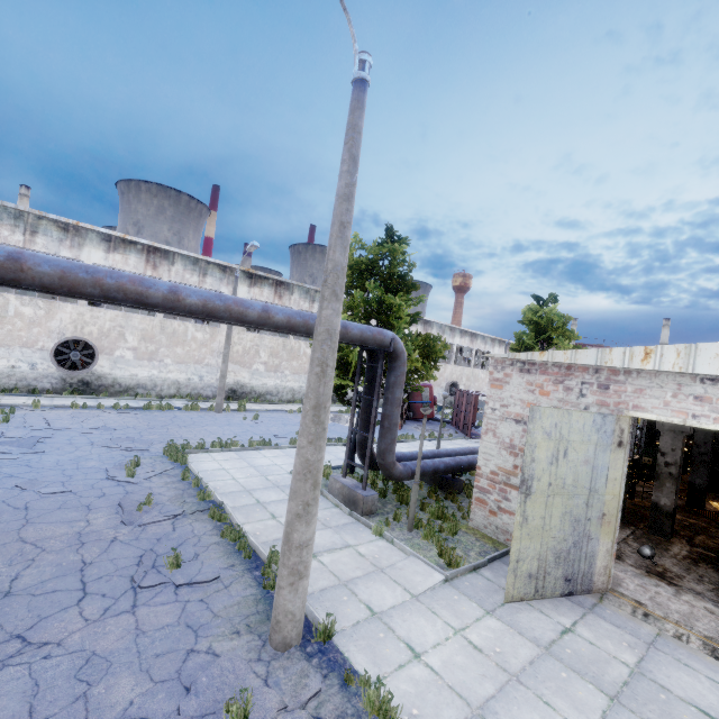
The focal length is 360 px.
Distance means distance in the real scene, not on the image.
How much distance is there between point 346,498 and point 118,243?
70.9 feet

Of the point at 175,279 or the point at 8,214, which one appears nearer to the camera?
the point at 8,214

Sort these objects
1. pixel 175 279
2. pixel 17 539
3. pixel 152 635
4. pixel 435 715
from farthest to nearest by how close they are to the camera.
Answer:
pixel 175 279, pixel 17 539, pixel 152 635, pixel 435 715

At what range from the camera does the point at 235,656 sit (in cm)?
507

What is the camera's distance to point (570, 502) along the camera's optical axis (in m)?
7.35

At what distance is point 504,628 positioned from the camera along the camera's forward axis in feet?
21.0

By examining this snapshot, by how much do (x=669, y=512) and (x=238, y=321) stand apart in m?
14.0

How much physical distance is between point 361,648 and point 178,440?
12344 millimetres

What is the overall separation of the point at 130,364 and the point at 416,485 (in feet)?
69.8

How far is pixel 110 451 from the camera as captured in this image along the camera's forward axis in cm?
1278

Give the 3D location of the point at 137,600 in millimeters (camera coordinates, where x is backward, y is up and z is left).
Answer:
(-5875, -3938, 3626)

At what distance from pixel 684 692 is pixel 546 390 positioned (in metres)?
5.74

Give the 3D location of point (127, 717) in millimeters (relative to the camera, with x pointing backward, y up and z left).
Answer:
(-4082, -4063, 2634)

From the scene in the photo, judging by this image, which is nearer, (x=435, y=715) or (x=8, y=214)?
(x=435, y=715)

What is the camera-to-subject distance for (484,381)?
48.5 meters

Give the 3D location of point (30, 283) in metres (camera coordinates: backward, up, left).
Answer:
(-5.66, 1.19, 5.18)

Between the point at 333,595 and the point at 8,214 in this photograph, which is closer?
the point at 333,595

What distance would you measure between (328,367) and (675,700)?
7.15 m

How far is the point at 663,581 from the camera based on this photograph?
8.64m

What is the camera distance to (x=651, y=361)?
7.50 m

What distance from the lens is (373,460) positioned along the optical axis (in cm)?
1180

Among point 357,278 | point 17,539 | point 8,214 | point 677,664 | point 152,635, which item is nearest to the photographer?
point 152,635

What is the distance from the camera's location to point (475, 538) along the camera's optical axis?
385 inches
